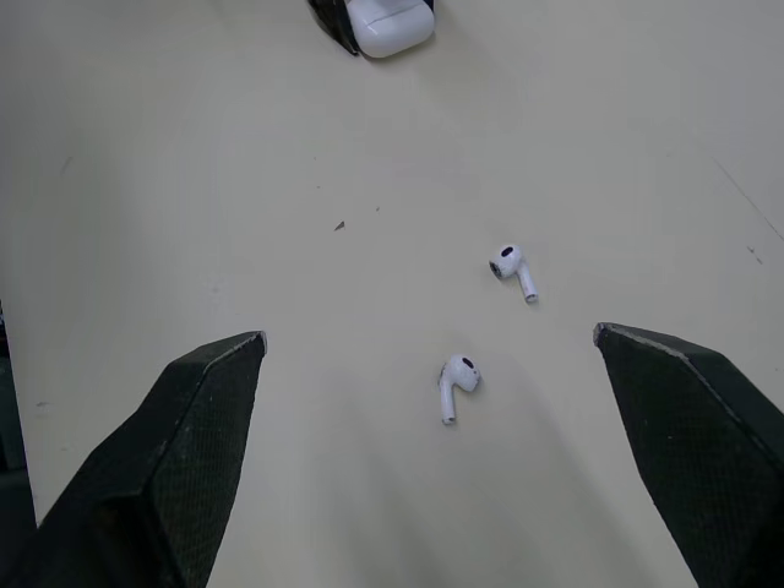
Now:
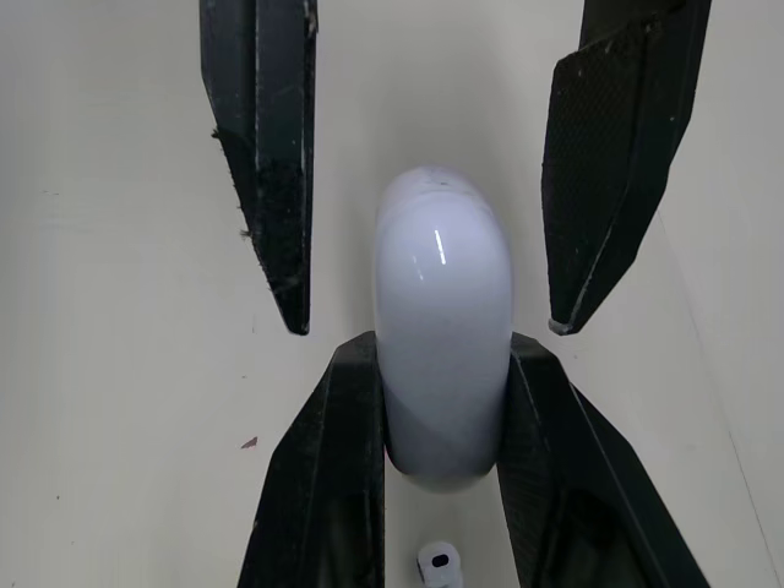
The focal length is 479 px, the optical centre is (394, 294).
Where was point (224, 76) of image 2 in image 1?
moved
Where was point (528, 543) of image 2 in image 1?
on the gripper
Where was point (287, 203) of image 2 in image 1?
moved
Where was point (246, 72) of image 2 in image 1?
moved
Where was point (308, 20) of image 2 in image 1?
moved
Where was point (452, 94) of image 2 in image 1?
out of view
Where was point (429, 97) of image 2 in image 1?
out of view
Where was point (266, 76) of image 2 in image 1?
moved
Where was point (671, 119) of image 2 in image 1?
out of view
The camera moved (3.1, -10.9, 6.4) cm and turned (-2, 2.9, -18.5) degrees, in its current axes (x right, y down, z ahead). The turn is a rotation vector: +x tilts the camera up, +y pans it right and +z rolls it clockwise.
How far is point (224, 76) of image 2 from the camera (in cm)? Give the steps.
Same point in image 1: it moved, so can't triangulate
Estimated depth ≈ 6.4 cm
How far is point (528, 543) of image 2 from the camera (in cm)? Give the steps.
Same point in image 1: it moves with the camera, so can't triangulate
Estimated depth ≈ 6.7 cm
